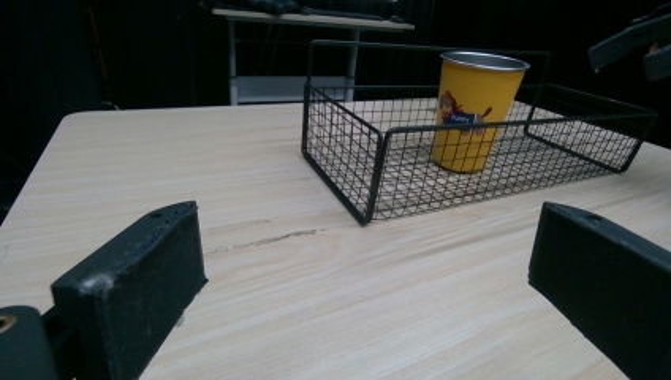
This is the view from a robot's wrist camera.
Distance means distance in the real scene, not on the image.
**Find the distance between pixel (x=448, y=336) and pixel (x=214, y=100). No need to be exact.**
~202 cm

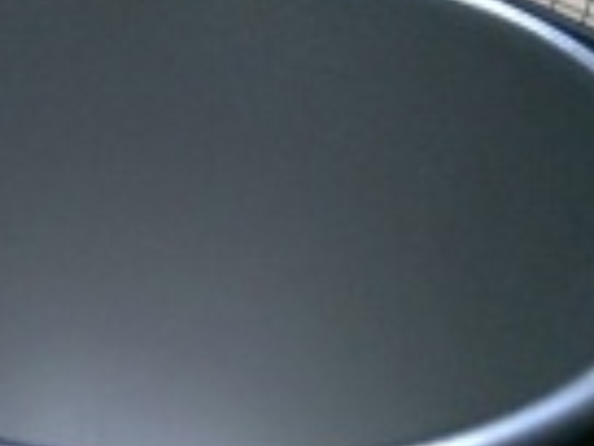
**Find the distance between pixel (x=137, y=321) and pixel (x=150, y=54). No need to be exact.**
~3 cm

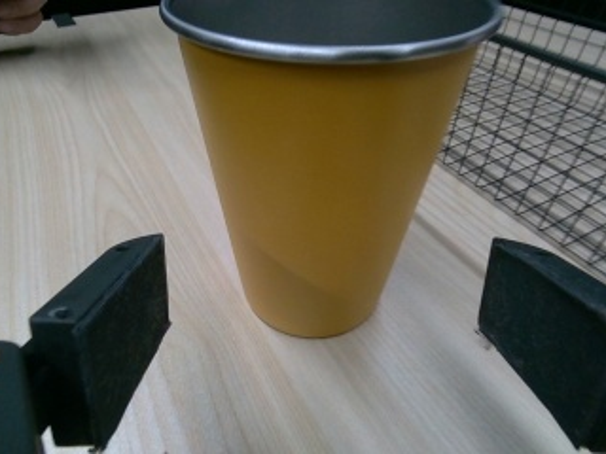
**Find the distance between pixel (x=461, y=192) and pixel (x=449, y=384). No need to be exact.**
~12 cm

